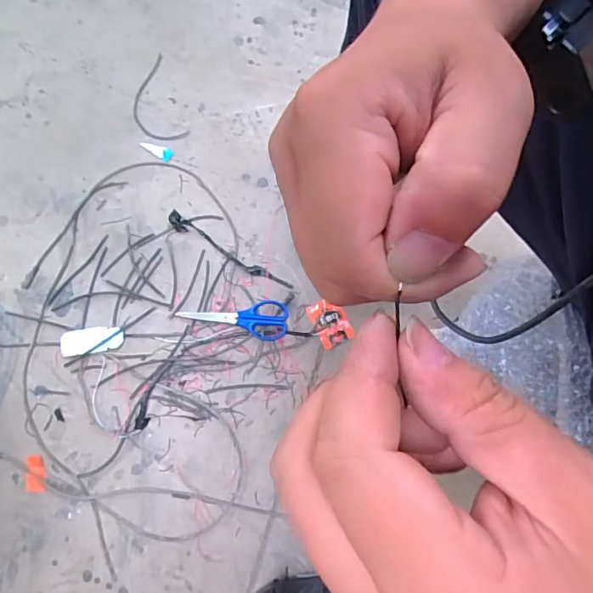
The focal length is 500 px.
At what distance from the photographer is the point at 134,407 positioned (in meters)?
0.720

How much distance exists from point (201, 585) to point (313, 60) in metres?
0.833

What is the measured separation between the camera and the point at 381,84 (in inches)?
5.07

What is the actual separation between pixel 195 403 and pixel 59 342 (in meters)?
0.225

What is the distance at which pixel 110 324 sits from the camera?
29.56 inches

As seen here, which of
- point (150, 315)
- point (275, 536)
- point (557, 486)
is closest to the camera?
point (557, 486)

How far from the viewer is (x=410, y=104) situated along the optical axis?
5.22 inches

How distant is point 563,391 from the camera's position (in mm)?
474

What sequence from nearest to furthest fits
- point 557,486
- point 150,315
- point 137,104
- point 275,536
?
point 557,486 < point 275,536 < point 150,315 < point 137,104

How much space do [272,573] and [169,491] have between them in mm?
177

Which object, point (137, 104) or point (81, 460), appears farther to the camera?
point (137, 104)

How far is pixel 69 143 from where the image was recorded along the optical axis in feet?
2.704

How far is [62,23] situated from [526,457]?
1.051m

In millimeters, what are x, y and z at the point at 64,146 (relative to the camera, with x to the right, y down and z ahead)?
(-382, -247, 823)

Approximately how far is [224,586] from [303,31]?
87.8 centimetres

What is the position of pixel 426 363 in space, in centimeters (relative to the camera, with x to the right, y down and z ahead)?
(3.4, 1.7, 13.0)

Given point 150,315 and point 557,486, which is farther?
point 150,315

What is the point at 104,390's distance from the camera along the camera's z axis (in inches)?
28.74

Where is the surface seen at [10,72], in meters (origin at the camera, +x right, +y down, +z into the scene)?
(-0.492, -0.386, 0.862)

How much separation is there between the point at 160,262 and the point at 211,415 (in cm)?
24.9

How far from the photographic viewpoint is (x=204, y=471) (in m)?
0.702

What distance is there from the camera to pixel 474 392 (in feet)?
0.419

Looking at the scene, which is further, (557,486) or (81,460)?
(81,460)
